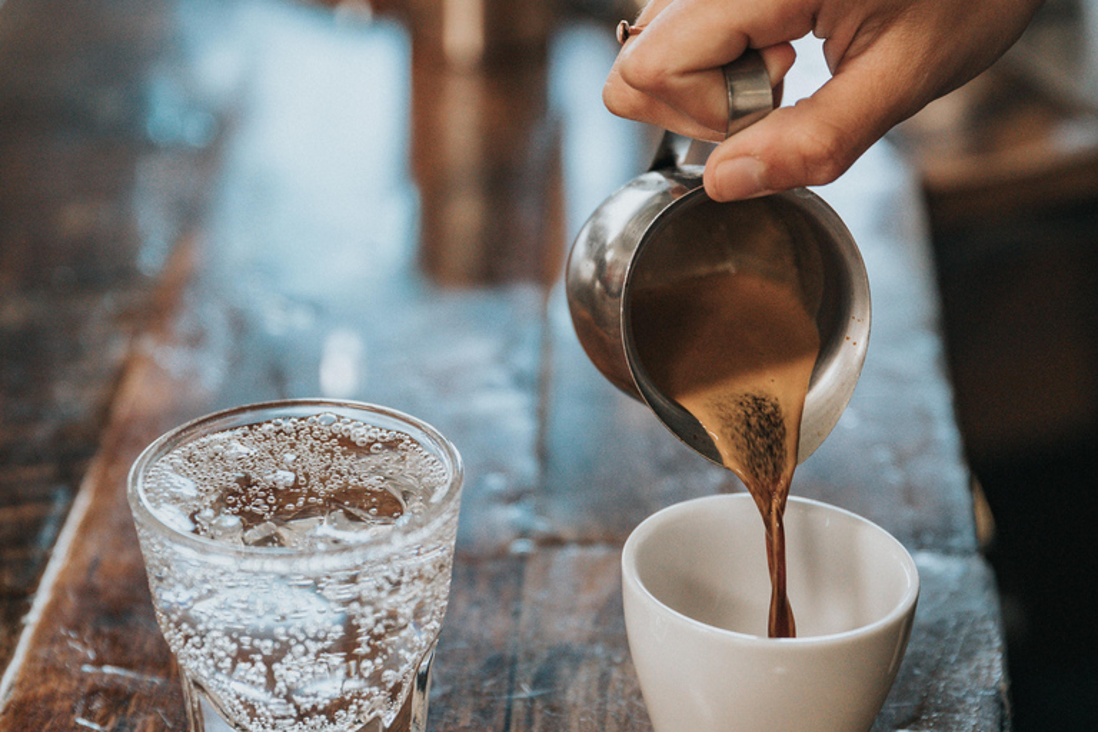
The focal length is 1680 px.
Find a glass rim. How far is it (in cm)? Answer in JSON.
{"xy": [303, 406], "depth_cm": 39.7}
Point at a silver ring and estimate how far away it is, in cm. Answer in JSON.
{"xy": [747, 92], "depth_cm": 38.5}
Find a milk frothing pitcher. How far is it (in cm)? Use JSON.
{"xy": [702, 245], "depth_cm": 42.7}
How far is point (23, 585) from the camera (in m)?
0.443
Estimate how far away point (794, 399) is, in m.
0.417
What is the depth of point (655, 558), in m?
0.404
